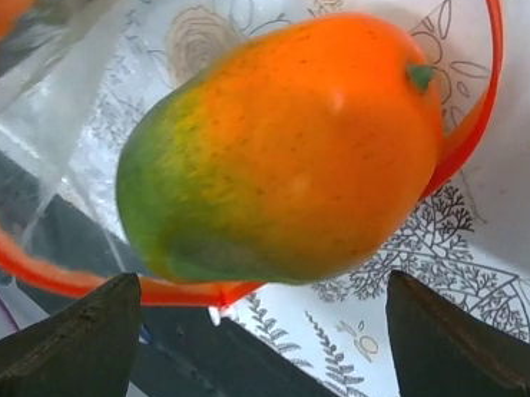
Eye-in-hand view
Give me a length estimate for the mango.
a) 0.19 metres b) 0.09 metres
b
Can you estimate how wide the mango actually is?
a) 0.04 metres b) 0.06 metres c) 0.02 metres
b
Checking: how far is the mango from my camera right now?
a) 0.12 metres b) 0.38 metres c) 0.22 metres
a
